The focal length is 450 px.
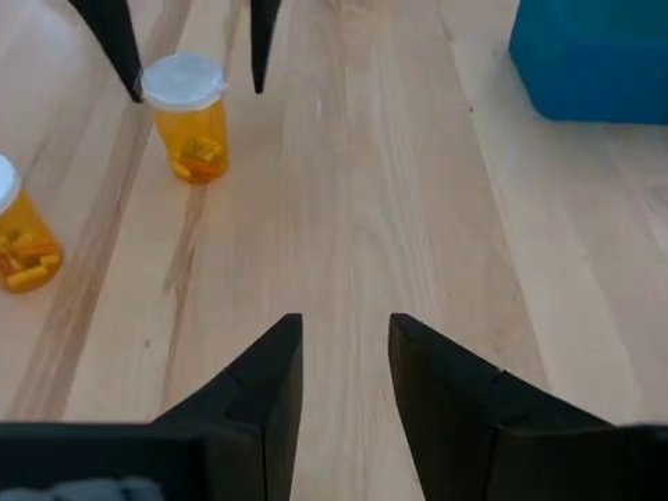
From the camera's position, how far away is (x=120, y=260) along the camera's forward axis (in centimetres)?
24.8

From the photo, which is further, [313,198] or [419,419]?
[313,198]

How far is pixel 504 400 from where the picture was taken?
66mm

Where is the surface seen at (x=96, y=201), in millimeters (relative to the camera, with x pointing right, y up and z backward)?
(-149, 31, -272)

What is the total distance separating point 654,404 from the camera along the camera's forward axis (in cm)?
22.8

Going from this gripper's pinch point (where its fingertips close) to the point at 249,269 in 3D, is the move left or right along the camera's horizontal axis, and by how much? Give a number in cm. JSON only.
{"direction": "left", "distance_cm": 5.1}

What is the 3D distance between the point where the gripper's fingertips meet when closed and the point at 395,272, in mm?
154

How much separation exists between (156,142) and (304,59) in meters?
0.147

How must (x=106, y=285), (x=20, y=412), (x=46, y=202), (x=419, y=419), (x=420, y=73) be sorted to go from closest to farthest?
(x=419, y=419)
(x=20, y=412)
(x=106, y=285)
(x=46, y=202)
(x=420, y=73)

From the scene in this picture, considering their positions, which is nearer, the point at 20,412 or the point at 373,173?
the point at 20,412

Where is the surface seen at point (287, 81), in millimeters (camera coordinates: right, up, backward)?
(-38, 134, -355)

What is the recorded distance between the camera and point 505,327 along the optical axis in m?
0.245

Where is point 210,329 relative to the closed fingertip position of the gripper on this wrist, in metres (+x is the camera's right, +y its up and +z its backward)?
(-0.067, -0.022, -0.121)

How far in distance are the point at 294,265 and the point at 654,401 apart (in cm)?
19.2

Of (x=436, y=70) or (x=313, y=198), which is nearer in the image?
(x=313, y=198)

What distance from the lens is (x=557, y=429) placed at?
0.189 ft

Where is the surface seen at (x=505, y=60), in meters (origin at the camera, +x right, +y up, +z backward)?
(0.144, 0.161, -0.391)

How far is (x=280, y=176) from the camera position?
0.970 feet

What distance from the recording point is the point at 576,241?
283 mm

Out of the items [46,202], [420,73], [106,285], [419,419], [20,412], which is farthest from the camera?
[420,73]

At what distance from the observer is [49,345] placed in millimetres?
217

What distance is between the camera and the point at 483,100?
1.172ft

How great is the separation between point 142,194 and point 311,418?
0.173 m

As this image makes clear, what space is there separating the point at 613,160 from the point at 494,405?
12.81 inches

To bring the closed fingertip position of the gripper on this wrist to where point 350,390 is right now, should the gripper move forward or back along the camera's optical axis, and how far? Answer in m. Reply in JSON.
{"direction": "forward", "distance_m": 0.109}

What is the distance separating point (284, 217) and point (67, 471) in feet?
0.803

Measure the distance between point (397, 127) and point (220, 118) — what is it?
134 millimetres
